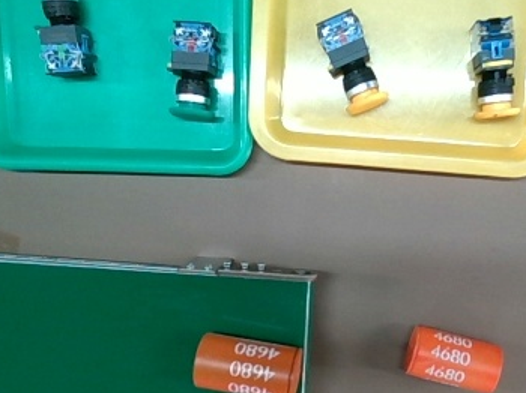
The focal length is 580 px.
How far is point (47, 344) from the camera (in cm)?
50.1
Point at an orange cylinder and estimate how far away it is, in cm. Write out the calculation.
Position in the image: (447, 357)
Opposite edges: (407, 347), (500, 372)
Apparent span = sqrt((500 - 407)^2 + (372 - 347)^2) = 96 px
Physical span: about 8.6 cm
Distance from the camera = focal length * physical span / apparent span = 580 * 8.6 / 96 = 52.0 cm
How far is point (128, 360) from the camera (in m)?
0.501
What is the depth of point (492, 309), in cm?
54.7
